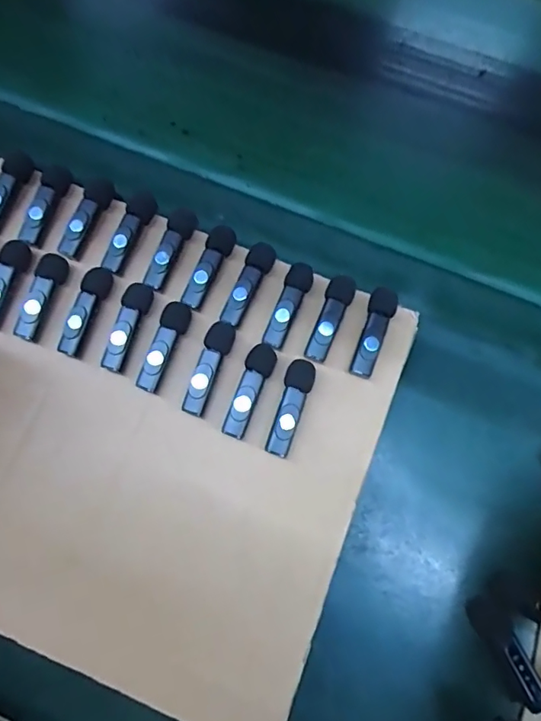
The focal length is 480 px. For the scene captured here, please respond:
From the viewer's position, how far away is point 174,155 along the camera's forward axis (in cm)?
42.7

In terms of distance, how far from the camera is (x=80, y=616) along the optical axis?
306 millimetres

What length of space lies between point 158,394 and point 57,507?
0.330 feet

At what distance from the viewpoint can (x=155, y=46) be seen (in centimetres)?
53.5

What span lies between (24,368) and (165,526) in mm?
147

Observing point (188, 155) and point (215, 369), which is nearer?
point (215, 369)

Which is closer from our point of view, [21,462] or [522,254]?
[21,462]

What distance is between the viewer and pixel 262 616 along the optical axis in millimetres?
303

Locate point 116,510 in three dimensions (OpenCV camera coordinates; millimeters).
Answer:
(-103, 100, 323)

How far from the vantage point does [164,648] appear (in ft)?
0.987

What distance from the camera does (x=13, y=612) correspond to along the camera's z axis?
0.301 metres

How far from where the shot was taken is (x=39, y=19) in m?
0.513

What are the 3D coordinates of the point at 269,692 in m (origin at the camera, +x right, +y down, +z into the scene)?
(-0.001, 0.197, 0.286)

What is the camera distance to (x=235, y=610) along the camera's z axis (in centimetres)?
30.6

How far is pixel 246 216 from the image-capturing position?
398 mm

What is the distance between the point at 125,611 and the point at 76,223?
267mm

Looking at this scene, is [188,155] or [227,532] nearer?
[227,532]

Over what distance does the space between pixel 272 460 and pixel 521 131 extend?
1.215 ft

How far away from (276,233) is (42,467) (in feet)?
0.809

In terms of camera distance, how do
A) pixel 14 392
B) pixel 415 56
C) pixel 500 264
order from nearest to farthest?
pixel 14 392
pixel 500 264
pixel 415 56

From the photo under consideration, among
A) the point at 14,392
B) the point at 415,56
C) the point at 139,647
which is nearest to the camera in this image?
the point at 139,647

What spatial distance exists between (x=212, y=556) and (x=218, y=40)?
0.506 m

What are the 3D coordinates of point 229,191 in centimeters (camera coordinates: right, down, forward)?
(-3.5, -14.3, 41.0)
